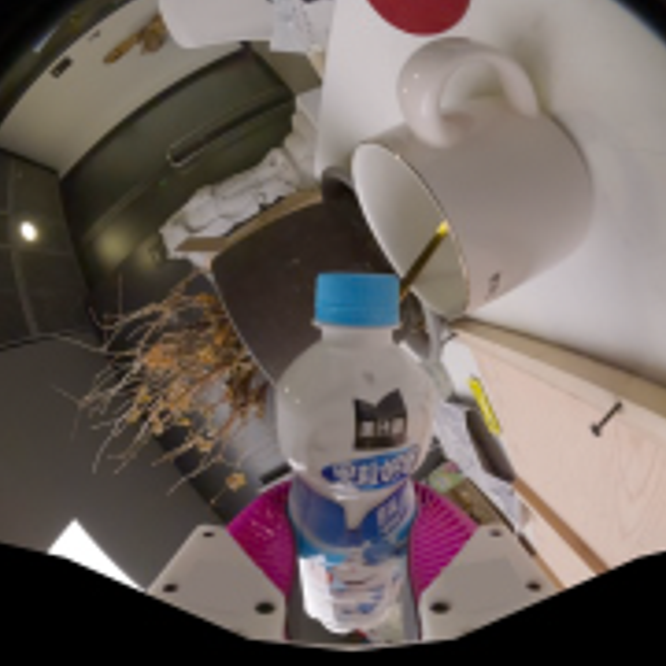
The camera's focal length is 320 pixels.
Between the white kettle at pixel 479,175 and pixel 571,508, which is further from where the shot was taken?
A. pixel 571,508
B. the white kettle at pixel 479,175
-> A
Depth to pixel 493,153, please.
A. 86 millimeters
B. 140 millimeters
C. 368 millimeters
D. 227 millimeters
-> A
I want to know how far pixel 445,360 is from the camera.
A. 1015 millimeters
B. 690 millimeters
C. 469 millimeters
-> C
